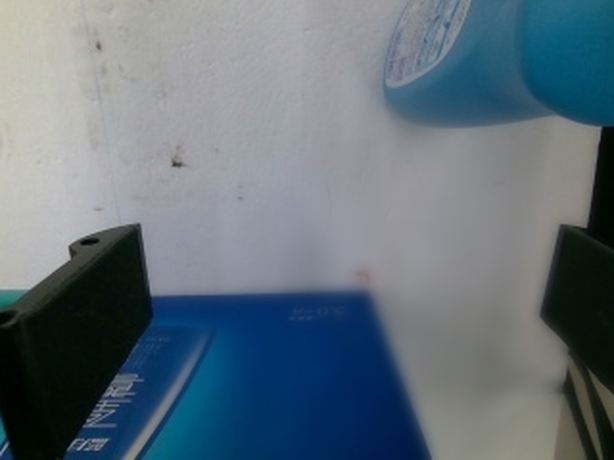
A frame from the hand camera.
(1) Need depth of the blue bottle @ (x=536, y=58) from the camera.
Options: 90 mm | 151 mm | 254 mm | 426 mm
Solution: 90 mm
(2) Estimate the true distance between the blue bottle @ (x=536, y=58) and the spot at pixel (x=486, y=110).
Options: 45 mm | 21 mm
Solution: 45 mm
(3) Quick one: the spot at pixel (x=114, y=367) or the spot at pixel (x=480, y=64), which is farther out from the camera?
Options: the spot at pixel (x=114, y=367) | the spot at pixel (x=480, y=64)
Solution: the spot at pixel (x=480, y=64)
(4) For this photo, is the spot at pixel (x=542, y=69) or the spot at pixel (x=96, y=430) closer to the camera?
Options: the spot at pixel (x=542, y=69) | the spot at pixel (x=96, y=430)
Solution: the spot at pixel (x=542, y=69)
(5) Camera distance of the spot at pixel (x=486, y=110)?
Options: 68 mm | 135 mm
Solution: 135 mm
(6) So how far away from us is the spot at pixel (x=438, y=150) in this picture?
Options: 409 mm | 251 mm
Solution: 251 mm
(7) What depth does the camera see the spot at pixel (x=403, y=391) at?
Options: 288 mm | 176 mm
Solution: 176 mm
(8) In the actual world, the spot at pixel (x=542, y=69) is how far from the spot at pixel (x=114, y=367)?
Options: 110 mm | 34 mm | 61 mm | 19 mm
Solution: 110 mm
